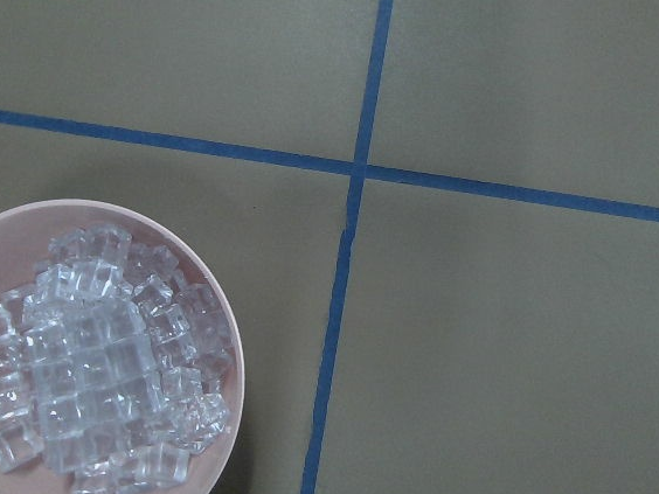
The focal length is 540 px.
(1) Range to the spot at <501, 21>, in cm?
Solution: 40.0 cm.
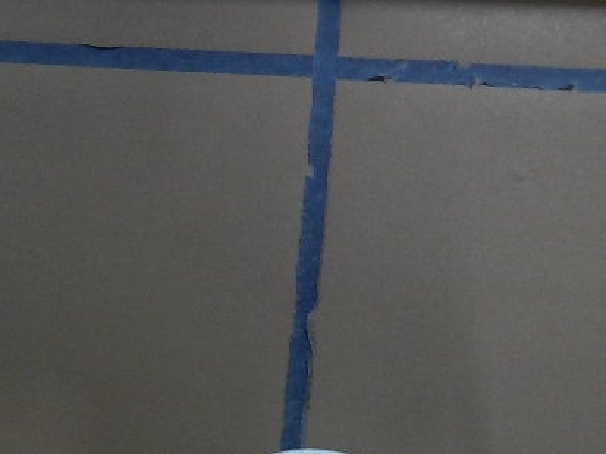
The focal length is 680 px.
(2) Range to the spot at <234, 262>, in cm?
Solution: 26.8 cm.
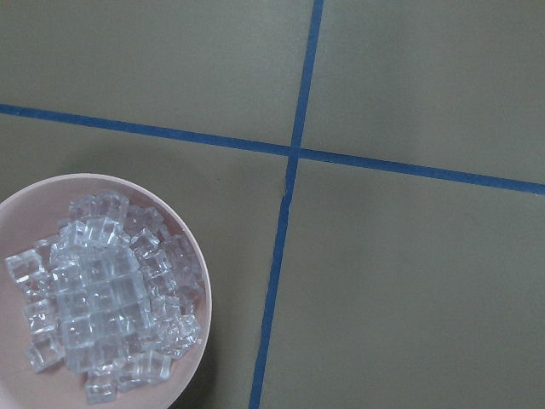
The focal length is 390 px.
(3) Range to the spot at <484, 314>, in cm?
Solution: 38.3 cm.
